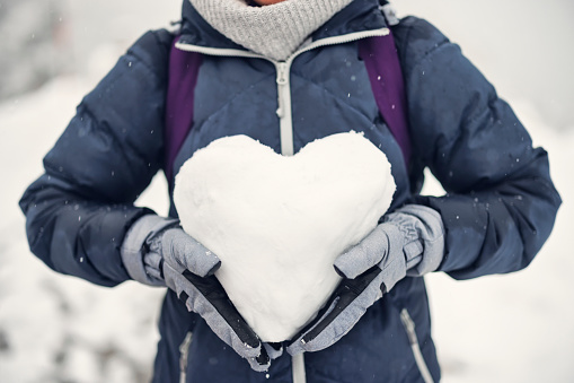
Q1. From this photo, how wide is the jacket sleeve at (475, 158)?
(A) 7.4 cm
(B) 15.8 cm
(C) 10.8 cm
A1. B

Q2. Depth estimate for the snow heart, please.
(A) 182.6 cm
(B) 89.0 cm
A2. B

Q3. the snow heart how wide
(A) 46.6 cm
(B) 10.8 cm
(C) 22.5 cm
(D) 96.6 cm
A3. C

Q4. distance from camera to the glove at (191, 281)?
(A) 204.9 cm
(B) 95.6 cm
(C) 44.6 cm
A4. B

